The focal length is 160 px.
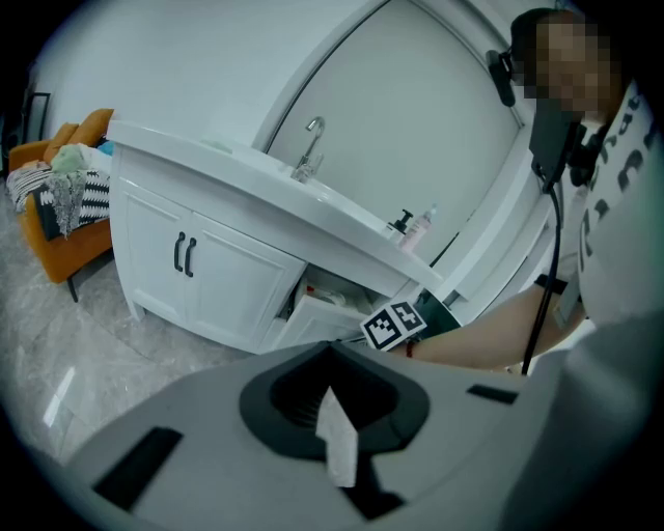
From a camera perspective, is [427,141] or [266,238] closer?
[266,238]

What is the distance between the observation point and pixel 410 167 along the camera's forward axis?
2.701 ft

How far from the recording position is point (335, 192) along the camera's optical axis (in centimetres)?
70.4

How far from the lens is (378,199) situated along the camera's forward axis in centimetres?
91.7

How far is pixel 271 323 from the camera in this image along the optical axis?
462 millimetres

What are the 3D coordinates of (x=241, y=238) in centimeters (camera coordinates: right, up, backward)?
(-19.7, 6.1, -31.8)

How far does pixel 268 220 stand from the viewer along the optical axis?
0.304 metres

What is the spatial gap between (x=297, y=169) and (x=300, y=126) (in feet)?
1.153

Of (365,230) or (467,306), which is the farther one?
(467,306)

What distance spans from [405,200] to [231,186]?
1007mm

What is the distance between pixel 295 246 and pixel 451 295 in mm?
2128

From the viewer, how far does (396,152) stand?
30.50 inches

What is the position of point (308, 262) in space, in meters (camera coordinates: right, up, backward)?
(-0.052, 0.006, -0.377)

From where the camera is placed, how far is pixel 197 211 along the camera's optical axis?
272 mm

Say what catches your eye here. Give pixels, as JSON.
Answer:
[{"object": "drawer", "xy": [316, 310]}]

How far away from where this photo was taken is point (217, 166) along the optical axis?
0.689ft

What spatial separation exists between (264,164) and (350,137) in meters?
0.503

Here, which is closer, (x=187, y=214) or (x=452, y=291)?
(x=187, y=214)
